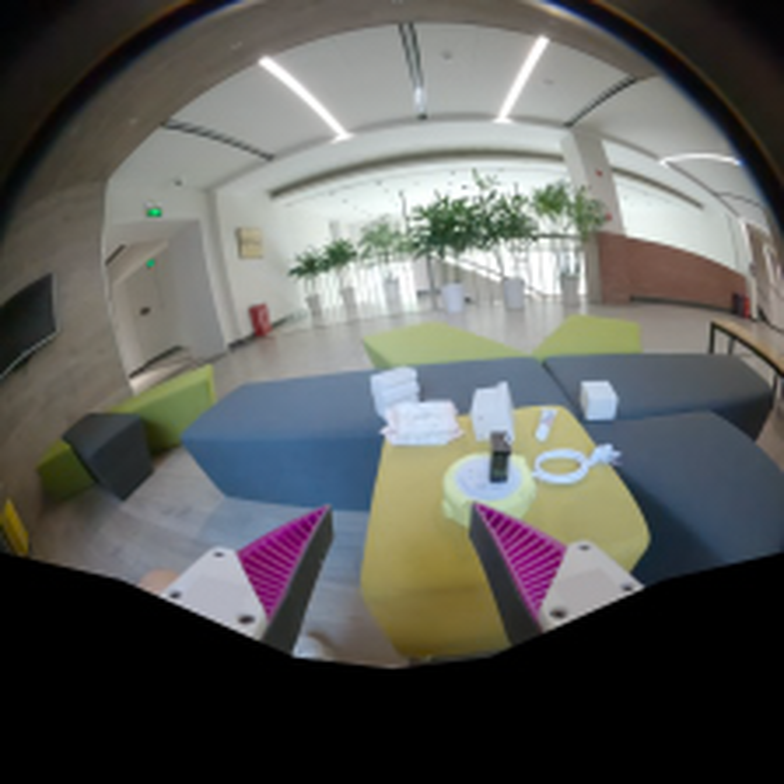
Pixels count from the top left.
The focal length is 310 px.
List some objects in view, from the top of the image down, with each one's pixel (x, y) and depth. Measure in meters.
potted green plant: [568, 215], 3.325 m
potted green plant: [442, 229], 3.548 m
potted green plant: [379, 243], 5.432 m
potted green plant: [337, 257], 5.638 m
potted green plant: [306, 267], 5.804 m
red fire extinguisher box: [260, 316], 4.920 m
green ottoman: [582, 334], 1.222 m
green ottoman: [425, 341], 1.427 m
white tissue pack: [390, 386], 0.790 m
white cube box: [600, 400], 0.600 m
white paper box: [491, 407], 0.538 m
green ottoman: [166, 411], 1.507 m
white tissue pack: [407, 421], 0.606 m
small black box: [498, 442], 0.365 m
blue ottoman: [306, 442], 0.802 m
coiled white cable: [603, 456], 0.422 m

